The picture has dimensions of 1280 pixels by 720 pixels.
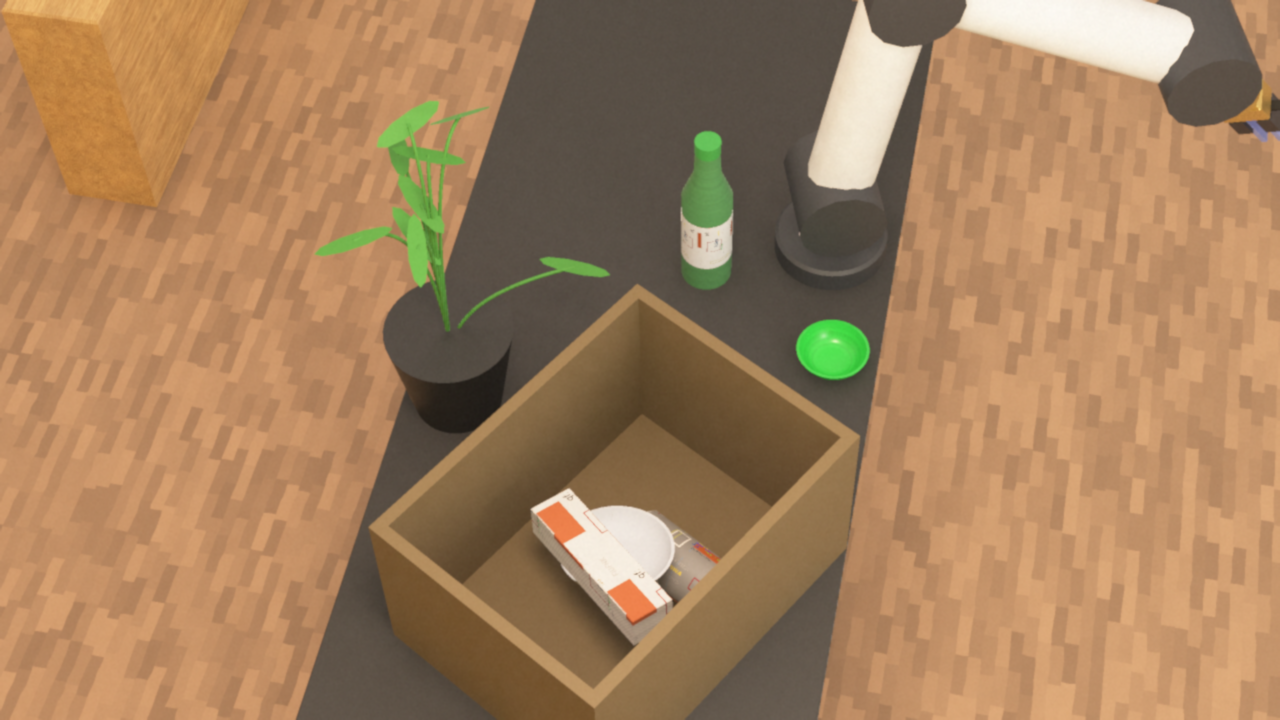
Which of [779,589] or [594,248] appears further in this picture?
[594,248]

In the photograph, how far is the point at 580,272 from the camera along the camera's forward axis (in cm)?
224.6

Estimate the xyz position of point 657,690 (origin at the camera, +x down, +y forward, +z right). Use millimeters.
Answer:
(324, 2018, 17)

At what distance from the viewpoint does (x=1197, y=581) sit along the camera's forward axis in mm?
2989

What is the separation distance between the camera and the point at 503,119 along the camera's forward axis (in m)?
2.638

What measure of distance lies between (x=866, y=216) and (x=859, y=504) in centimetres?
80.3

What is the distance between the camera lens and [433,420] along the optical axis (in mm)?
2335

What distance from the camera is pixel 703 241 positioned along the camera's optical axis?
2396 mm

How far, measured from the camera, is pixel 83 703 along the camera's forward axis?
2907mm

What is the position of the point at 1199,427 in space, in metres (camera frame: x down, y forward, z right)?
(0.103, 3.147, 0.855)

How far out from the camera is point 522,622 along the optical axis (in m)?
2.205

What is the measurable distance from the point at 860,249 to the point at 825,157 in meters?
0.141

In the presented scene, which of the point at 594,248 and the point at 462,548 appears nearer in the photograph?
the point at 462,548

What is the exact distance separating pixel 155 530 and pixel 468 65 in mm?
1039

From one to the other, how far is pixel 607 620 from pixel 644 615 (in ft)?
0.580

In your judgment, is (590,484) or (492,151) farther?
(492,151)

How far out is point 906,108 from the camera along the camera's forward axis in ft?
8.648
